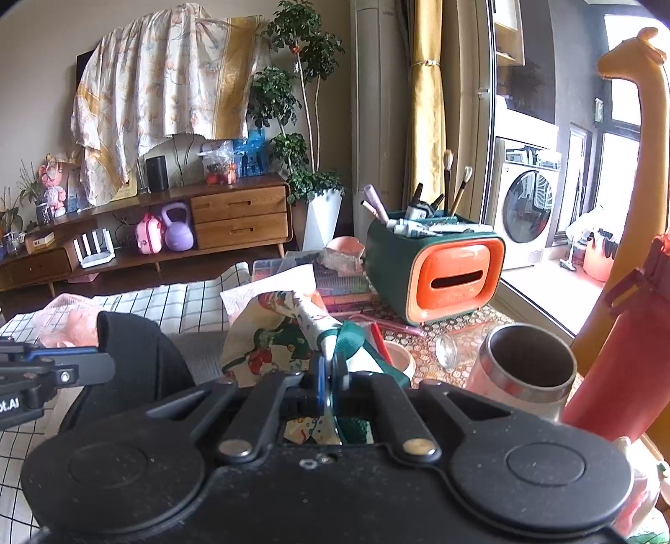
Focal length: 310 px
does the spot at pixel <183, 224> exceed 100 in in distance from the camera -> no
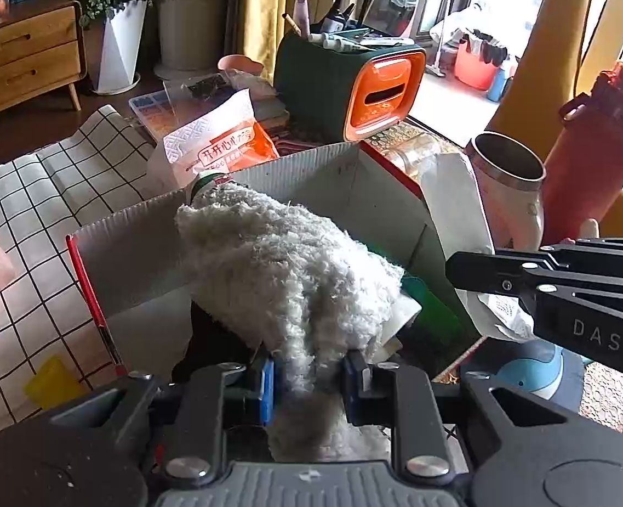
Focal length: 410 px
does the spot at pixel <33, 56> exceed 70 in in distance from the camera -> no
